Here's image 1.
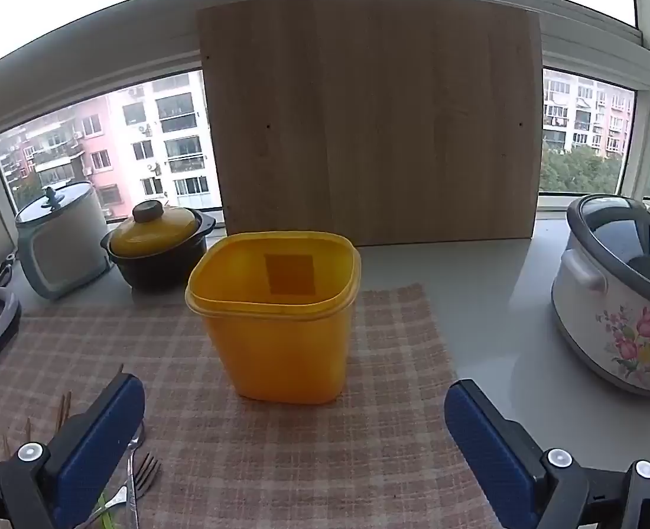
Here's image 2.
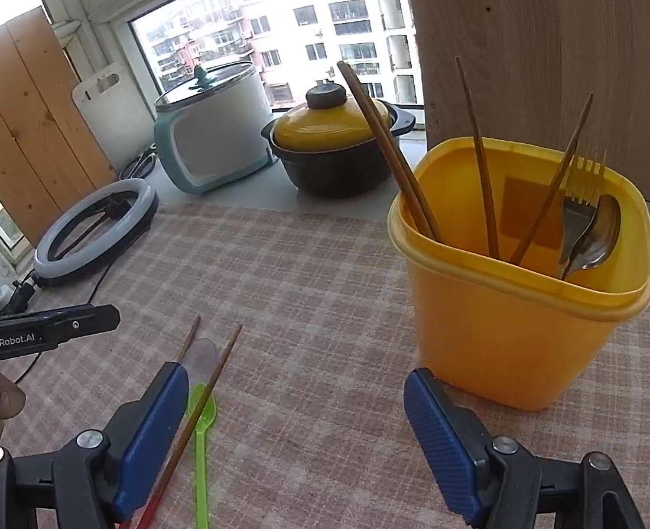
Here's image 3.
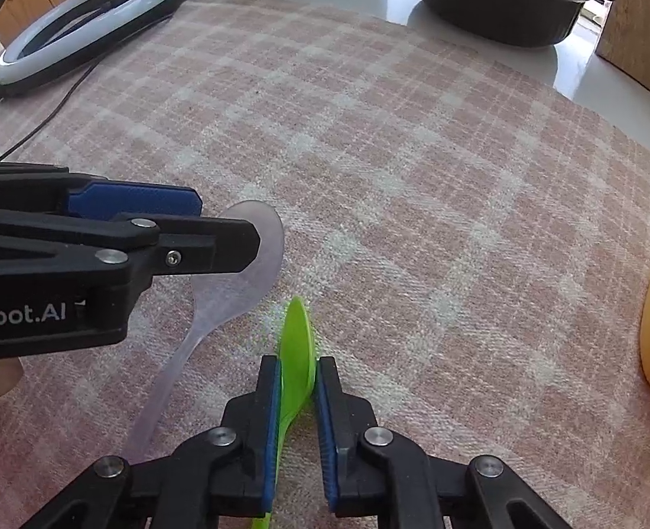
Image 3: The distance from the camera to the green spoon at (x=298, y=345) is 11.8 cm.
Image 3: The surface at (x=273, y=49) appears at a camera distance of 21.8 cm.
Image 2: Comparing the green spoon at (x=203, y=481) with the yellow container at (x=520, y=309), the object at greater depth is the green spoon.
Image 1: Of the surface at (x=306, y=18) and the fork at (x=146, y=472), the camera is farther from the surface at (x=306, y=18).
